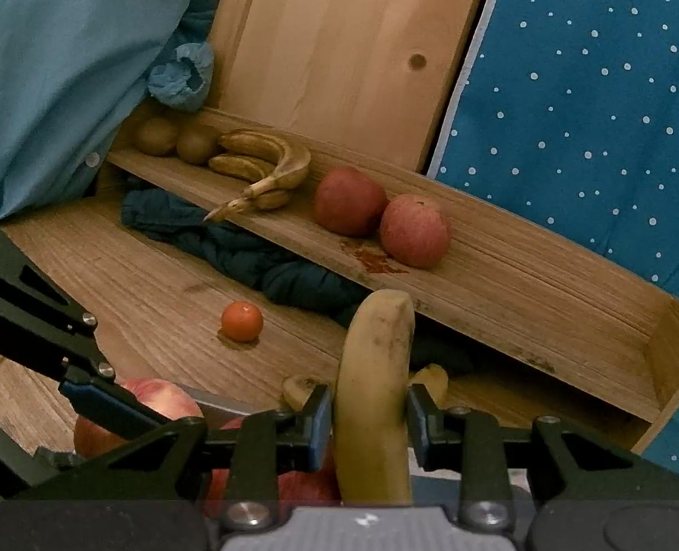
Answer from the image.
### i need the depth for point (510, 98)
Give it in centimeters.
around 33.9 cm

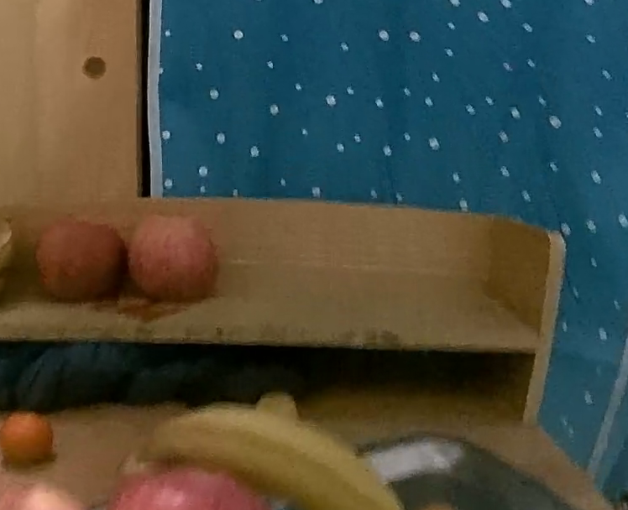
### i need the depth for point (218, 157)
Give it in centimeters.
around 50.3 cm

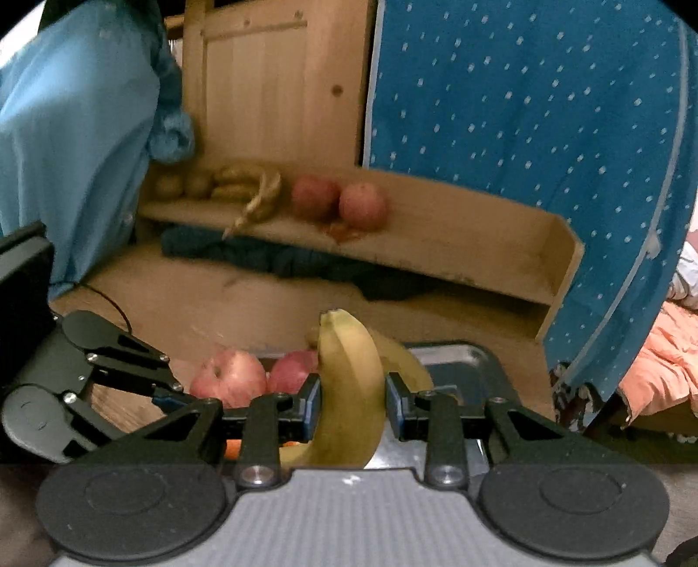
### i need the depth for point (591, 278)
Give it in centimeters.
around 37.1 cm

